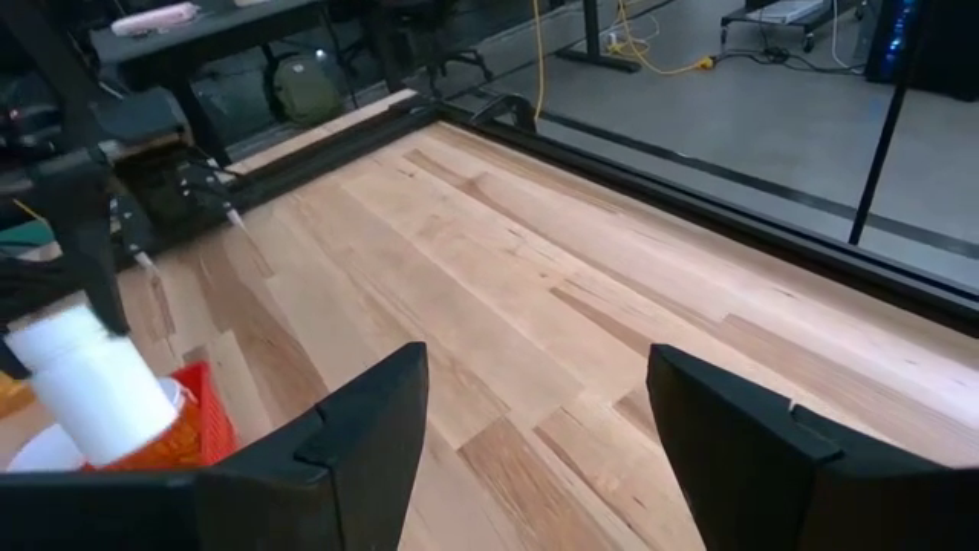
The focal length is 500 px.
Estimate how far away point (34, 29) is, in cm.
40.2
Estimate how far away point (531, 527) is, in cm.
26.2
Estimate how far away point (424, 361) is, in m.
0.098
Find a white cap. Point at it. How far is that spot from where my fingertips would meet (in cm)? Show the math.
Where the fingertips would meet: pixel (547, 360), depth: about 10.9 cm
White cap: pixel (94, 381), depth: about 22.2 cm
Ahead = object depth - fingertip depth = 22.2 - 10.9 = 11.3 cm
Right of the fingertips: about -19.5 cm
Down from the fingertips: about 3.0 cm
Straight-line distance = sqrt(ahead^2 + right^2 + down^2) = sqrt(11.3^2 + (-19.5)^2 + 3.0^2) = 22.7 cm
